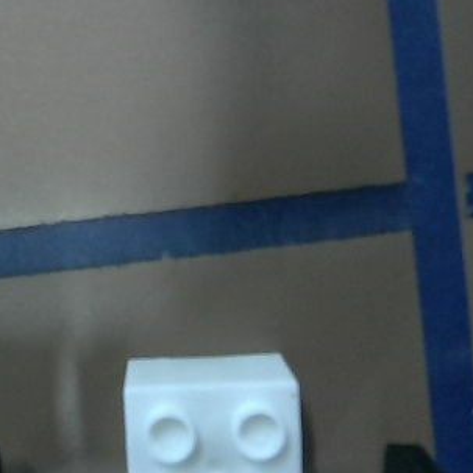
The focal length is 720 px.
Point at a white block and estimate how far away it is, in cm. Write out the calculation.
Pixel: (216, 442)
Edges: (127, 458), (302, 451)
Span in the image = √((302 − 127)² + (458 − 451)²) = 175 px
Real span ≈ 3.6 cm
Depth = focal length × real span / span in the image = 720 × 3.6 / 175 = 14.8 cm
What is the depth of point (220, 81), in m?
0.164
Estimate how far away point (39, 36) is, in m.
0.165
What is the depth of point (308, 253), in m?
0.165
